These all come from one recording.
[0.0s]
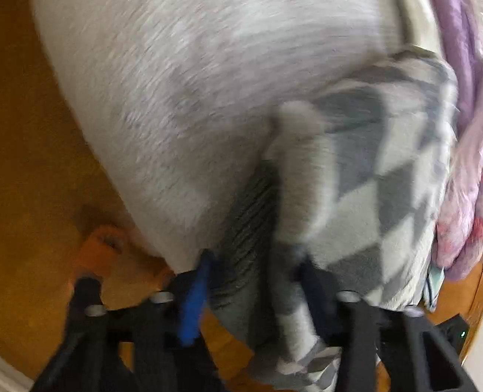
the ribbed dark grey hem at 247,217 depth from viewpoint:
11cm
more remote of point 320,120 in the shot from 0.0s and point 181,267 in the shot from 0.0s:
Point 181,267 in the shot from 0.0s
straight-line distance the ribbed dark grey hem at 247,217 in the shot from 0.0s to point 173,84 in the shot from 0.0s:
7cm
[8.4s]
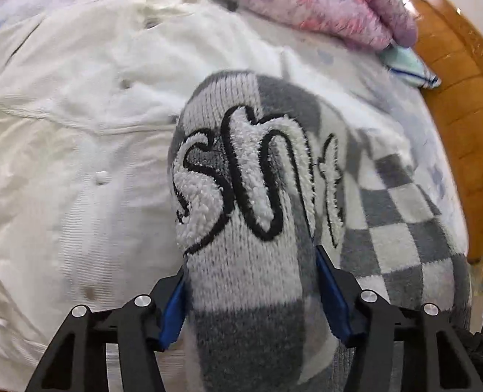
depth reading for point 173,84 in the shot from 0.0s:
9cm
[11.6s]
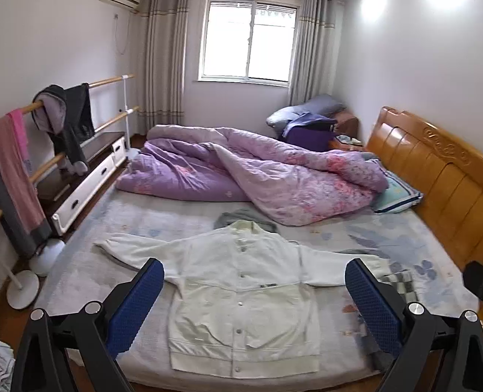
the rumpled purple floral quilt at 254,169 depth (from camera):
98cm
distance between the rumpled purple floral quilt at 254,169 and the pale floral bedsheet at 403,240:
73cm
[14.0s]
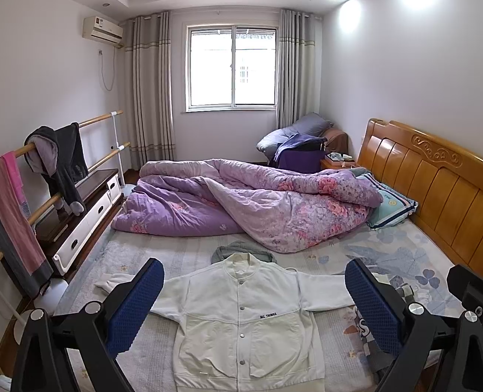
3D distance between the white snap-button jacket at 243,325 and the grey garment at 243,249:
34cm
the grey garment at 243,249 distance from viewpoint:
86cm
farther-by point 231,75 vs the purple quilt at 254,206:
146cm
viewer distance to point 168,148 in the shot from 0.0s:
10cm
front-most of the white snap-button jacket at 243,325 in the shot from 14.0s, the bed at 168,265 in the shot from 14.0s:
The white snap-button jacket
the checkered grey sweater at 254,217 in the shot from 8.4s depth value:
9cm
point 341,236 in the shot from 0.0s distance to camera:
11cm
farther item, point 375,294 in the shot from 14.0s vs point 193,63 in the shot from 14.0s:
Point 193,63 in the shot from 14.0s
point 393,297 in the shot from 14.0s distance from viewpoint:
9cm
